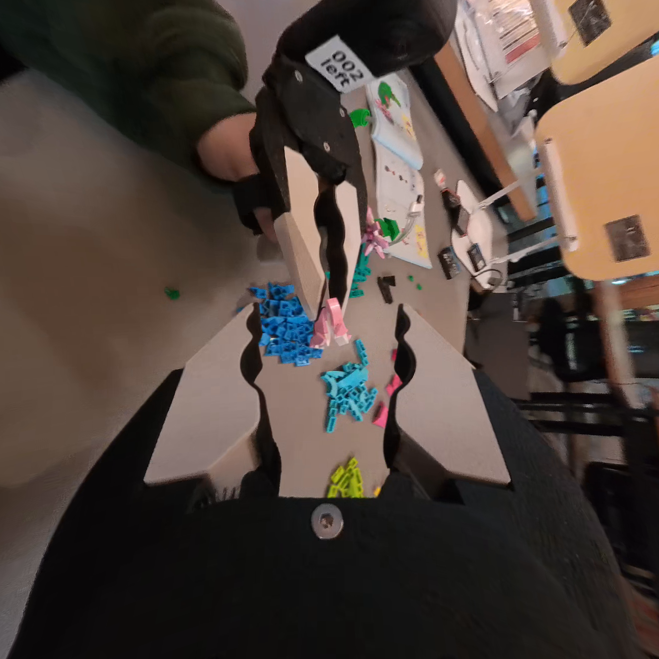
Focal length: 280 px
camera to the point at x=582, y=483 distance pls
[A] 283.8 centimeters
[B] 102.3 centimeters
[C] 170.4 centimeters
[D] 472.6 centimeters
Answer: C
Please report the distance between the lens and the point at x=598, y=138.
[A] 47.3 centimeters
[B] 101.4 centimeters
Answer: A
Compute the depth of the point at x=548, y=168 in camera coordinates.
[A] 50.1 centimeters
[B] 88.6 centimeters
Answer: A
Is the gap between the camera and the point at x=586, y=281 smaller than 100 centimeters?
[A] No
[B] Yes
Answer: A
what depth is the point at x=636, y=225 at
[A] 65.2 centimeters
[B] 44.1 centimeters
[C] 29.9 centimeters
[D] 96.3 centimeters
Answer: B
Distance of the point at x=72, y=71 from the lens?
[A] 12.1 centimeters
[B] 18.4 centimeters
[C] 42.7 centimeters
[D] 28.1 centimeters
Answer: B
Could you estimate how far the point at x=316, y=240 is from the camera?
[A] 16.9 centimeters
[B] 35.5 centimeters
[C] 24.5 centimeters
Answer: A
